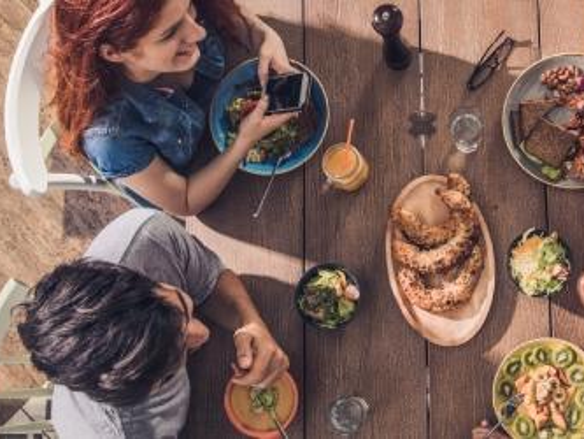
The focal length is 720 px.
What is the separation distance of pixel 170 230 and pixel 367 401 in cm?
65

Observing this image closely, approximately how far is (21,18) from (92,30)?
7.19 feet

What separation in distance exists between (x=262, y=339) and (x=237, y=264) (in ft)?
0.83

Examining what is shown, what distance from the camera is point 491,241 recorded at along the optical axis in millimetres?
1791

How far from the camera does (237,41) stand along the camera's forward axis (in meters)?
2.03

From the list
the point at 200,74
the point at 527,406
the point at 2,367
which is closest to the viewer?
the point at 527,406

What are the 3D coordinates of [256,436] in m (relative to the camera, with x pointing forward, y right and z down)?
(1.80, -0.08, 0.53)

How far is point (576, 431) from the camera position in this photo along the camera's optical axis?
1654mm

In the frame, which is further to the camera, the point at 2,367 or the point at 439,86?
the point at 2,367

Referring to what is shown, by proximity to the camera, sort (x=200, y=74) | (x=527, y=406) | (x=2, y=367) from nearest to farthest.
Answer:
(x=527, y=406), (x=200, y=74), (x=2, y=367)

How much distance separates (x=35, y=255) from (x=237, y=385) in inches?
73.0

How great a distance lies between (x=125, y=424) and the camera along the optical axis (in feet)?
5.89

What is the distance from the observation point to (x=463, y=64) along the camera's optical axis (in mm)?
1891

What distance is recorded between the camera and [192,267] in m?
1.88

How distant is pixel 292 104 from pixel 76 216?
1.81m

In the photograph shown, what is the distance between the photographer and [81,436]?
1.85 metres

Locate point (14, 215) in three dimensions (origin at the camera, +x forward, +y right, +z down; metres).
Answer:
(3.46, -1.20, -0.02)

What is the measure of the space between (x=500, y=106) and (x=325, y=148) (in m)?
0.48

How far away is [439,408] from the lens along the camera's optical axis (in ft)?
5.78

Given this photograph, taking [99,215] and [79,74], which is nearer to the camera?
[79,74]

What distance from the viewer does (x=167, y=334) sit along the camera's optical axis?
162 cm

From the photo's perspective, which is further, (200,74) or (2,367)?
(2,367)

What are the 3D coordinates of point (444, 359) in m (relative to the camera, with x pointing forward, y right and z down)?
(1.77, 0.38, 0.35)
